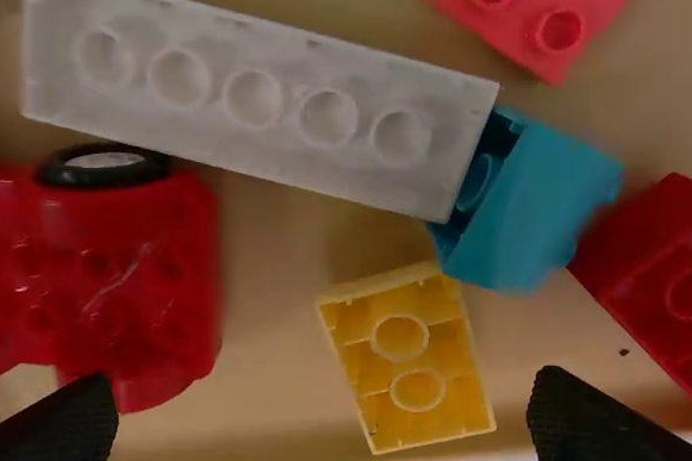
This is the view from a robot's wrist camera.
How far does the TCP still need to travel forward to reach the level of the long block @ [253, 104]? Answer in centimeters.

3.2

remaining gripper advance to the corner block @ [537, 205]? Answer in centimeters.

1.0

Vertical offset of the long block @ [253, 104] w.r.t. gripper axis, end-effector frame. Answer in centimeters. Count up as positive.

5.2

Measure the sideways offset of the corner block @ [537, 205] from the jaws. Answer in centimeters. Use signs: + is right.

4.0

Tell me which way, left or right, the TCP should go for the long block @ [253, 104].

left

